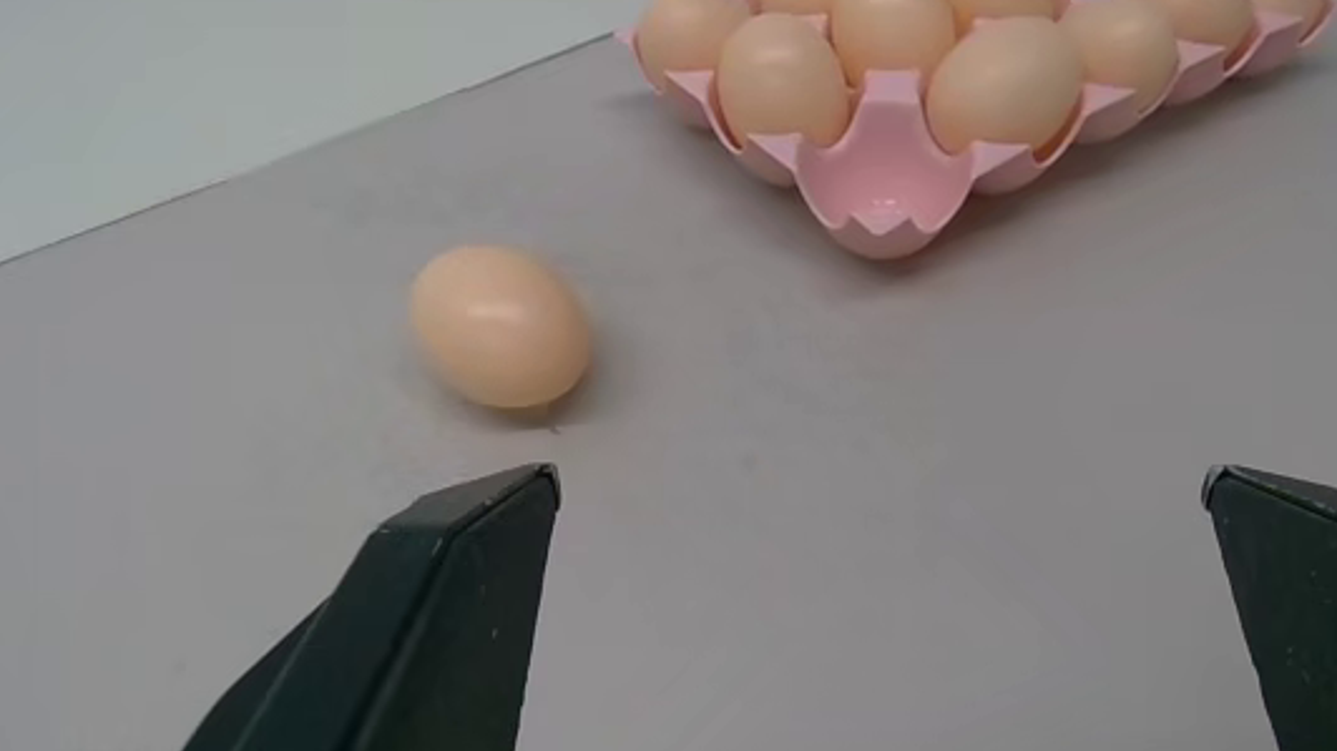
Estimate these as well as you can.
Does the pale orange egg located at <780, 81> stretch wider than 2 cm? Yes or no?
Yes
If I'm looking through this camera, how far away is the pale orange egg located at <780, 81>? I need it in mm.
About 285 mm
